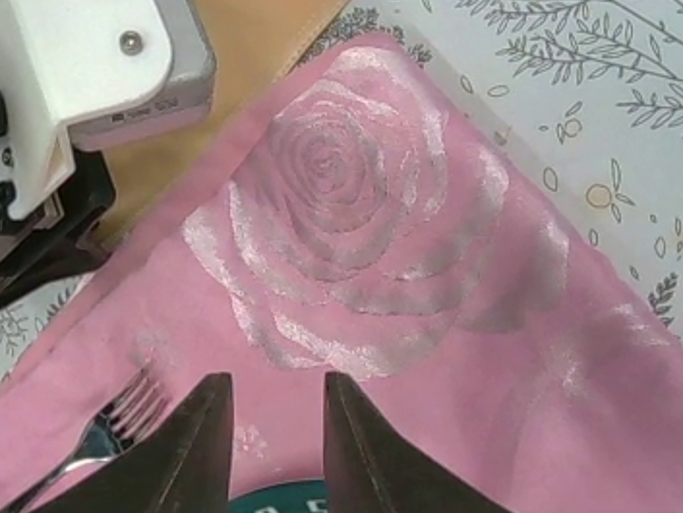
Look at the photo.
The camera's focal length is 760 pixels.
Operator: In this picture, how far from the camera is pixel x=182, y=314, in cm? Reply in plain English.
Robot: The distance between the camera and pixel x=182, y=314 comes out to 31.8 cm.
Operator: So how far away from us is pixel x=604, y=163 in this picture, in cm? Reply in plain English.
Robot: The camera is separated from pixel x=604, y=163 by 27.7 cm.
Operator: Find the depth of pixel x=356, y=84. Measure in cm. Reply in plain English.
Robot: The camera is separated from pixel x=356, y=84 by 27.8 cm.
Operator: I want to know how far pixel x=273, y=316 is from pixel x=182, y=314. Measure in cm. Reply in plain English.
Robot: The direct distance between pixel x=273, y=316 and pixel x=182, y=314 works out to 4.2 cm.
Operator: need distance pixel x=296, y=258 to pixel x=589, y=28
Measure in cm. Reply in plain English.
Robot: Between pixel x=296, y=258 and pixel x=589, y=28, the distance is 13.5 cm.
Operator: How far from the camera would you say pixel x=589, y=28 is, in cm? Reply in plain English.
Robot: Pixel x=589, y=28 appears at a camera distance of 28.2 cm.
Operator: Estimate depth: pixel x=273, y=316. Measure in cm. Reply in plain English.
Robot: From the lens, pixel x=273, y=316 is about 30.6 cm away.
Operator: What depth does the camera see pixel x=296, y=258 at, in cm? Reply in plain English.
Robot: From the viewpoint of this photo, pixel x=296, y=258 is 30.0 cm away.
